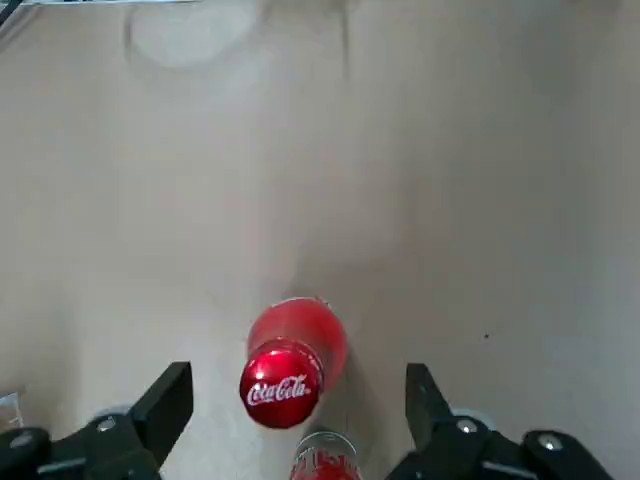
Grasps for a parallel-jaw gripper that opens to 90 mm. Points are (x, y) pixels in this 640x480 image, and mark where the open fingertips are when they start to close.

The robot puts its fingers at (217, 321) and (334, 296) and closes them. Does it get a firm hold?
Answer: No

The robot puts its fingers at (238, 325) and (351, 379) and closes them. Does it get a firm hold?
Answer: Yes

